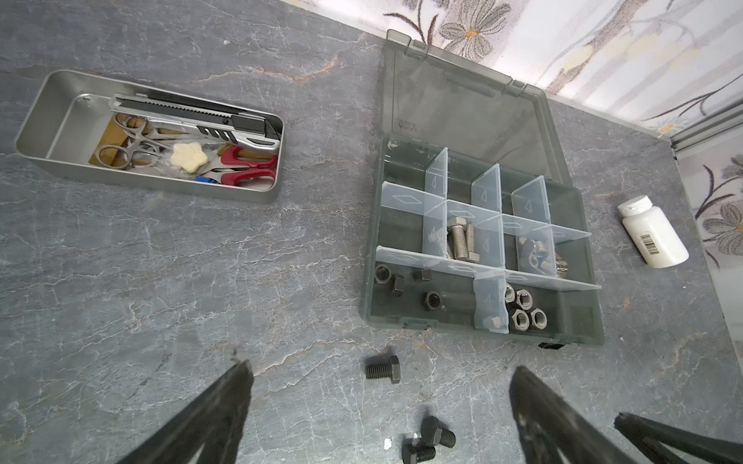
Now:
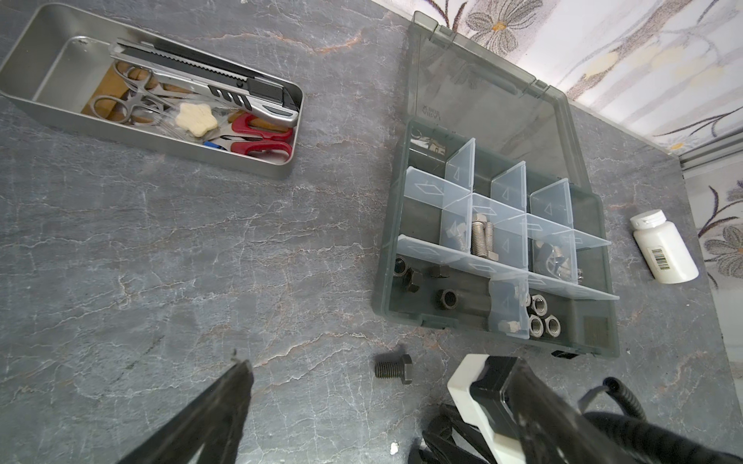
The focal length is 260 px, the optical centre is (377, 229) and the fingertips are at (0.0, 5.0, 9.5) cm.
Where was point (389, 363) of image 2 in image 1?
[379, 365]
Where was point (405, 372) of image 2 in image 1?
[393, 372]
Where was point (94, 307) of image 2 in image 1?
[110, 333]
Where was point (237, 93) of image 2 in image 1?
[223, 130]
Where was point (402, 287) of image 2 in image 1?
[387, 293]
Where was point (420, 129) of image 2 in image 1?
[396, 144]
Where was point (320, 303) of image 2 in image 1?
[311, 314]
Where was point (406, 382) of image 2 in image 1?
[395, 381]
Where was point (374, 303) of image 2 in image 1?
[361, 310]
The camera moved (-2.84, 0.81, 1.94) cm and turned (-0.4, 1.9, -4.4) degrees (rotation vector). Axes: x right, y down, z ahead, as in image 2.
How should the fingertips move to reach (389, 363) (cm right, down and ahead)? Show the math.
Same point in image 1: (379, 365)
Lens distortion: small
Without the rotation = (379, 365) rotated by (0.4, -1.9, 4.4) degrees = (360, 362)
Shift in x = 360 - 389 = -29 px
Pixels from centre = 360 - 377 = -17 px
Depth = (focal length * move right - pixels from centre * move ahead) / shift = (260 * (-2.84) - (-17) * 1.94) / (-29) = (-738.4 - (-32.98)) / (-29) = -705.42 / (-29) = 24.3 cm
Right of the camera: about 1.1 cm
Down from the camera: about 11.7 cm
From the fingertips = (right, down, depth) - fingertips = (1.1, 11.7, 24.3) - (0.0, 5.0, 9.5) = (1.1, 6.7, 14.8) cm
Would the fingertips close on that exact spot? no
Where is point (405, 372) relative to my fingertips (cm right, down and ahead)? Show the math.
Same point in image 1: (393, 372)
Lens distortion: small
Without the rotation = (393, 372) rotated by (0.4, -1.9, 4.4) degrees = (373, 370)
Shift in x = 373 - 405 = -32 px
Pixels from centre = 373 - 377 = -4 px
Depth = (focal length * move right - pixels from centre * move ahead) / shift = (260 * (-2.84) - (-4) * 1.94) / (-32) = (-738.4 - (-7.76)) / (-32) = -730.64 / (-32) = 22.8 cm
Right of the camera: about 2.4 cm
Down from the camera: about 11.7 cm
From the fingertips = (right, down, depth) - fingertips = (2.4, 11.7, 22.8) - (0.0, 5.0, 9.5) = (2.4, 6.7, 13.3) cm
Would the fingertips close on that exact spot? no
